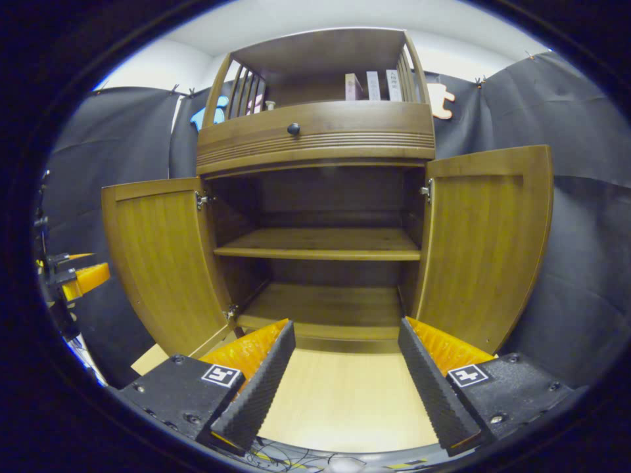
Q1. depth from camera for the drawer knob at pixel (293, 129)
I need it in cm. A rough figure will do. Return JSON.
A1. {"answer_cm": 38}

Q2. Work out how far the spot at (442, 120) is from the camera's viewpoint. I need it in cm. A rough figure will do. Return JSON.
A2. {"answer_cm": 77}

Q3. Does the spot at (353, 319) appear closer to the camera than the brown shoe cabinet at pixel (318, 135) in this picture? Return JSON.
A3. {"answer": false}

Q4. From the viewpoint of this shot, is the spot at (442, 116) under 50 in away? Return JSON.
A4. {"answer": true}

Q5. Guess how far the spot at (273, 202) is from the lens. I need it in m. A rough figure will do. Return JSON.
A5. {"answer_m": 0.82}

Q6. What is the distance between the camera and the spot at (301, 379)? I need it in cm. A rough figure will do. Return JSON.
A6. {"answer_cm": 46}

